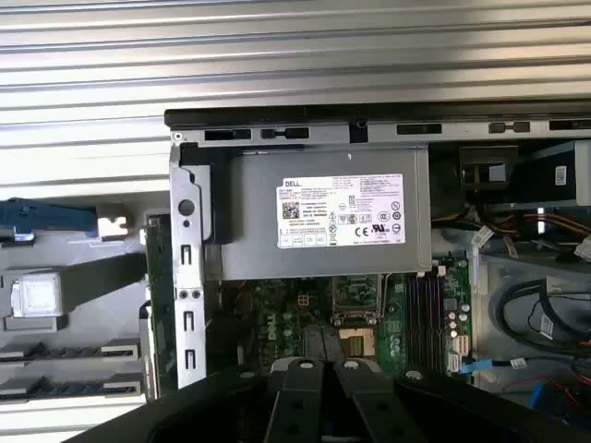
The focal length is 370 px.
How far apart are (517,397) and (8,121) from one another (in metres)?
0.609

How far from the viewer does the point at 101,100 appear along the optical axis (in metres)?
0.376

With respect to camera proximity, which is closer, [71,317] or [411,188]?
[411,188]

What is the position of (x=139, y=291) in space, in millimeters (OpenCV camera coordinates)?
(-160, 67, 372)

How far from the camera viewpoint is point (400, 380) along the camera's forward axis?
0.103 metres

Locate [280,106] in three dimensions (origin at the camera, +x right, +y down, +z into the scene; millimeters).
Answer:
(-9, -69, 211)

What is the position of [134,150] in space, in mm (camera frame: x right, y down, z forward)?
(-168, -78, 376)

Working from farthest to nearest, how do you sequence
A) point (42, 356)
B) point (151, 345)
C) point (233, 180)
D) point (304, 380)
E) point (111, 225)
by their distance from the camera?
1. point (42, 356)
2. point (151, 345)
3. point (111, 225)
4. point (233, 180)
5. point (304, 380)

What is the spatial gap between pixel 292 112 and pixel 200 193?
70mm

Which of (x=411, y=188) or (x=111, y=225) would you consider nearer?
(x=411, y=188)

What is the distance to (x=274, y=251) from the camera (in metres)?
0.223

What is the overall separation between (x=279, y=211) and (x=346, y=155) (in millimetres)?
54

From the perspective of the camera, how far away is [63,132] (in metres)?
0.376

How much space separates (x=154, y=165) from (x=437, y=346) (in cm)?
34.1

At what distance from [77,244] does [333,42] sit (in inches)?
13.22

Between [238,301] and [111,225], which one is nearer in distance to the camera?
[111,225]

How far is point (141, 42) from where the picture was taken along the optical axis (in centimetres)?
37.6

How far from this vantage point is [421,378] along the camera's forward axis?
103 millimetres

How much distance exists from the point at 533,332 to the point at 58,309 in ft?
1.406

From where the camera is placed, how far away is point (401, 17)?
1.239 ft

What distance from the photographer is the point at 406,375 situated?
0.348ft

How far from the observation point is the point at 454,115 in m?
0.212

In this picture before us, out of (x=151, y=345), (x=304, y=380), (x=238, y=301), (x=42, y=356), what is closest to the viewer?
(x=304, y=380)
